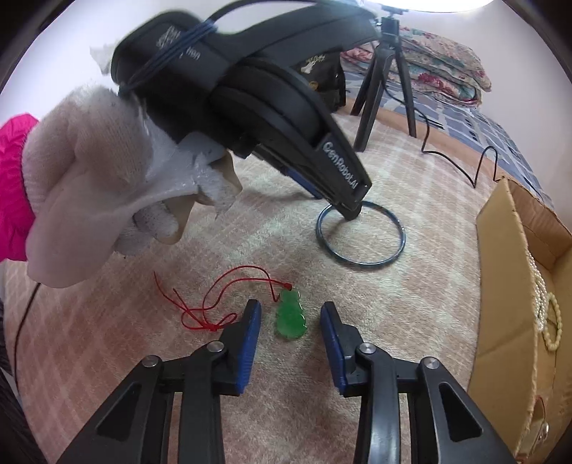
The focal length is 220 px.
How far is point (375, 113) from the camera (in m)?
0.224
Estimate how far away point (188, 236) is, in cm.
16.2
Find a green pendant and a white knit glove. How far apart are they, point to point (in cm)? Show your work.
Green pendant: at (290, 321), depth ≈ 12.1 cm
White knit glove: at (122, 157), depth ≈ 5.5 cm
Offset in the image plane ≈ 9.4 cm
Depth offset = 12.1 − 5.5 = 6.6 cm
Distance = √(offset in the image plane² + depth offset²) = √(9.4² + 6.6²) = 11.5 cm
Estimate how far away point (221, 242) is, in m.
0.158
